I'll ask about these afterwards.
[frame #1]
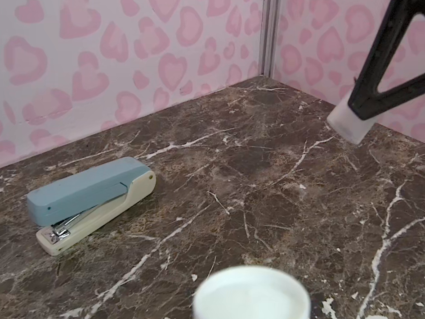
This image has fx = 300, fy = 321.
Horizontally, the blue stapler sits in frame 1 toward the left.
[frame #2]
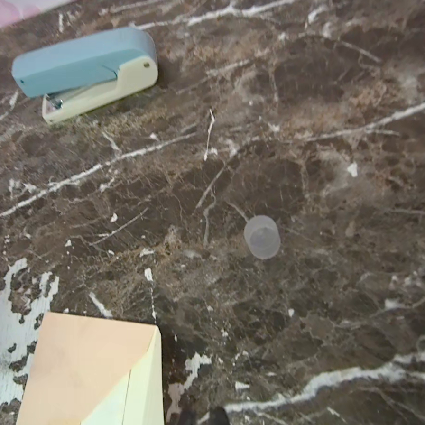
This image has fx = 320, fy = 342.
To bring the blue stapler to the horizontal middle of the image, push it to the right.
